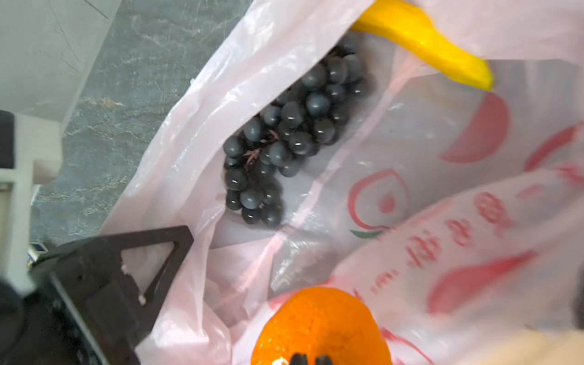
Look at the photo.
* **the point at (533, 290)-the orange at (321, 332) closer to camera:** orange at (321, 332)
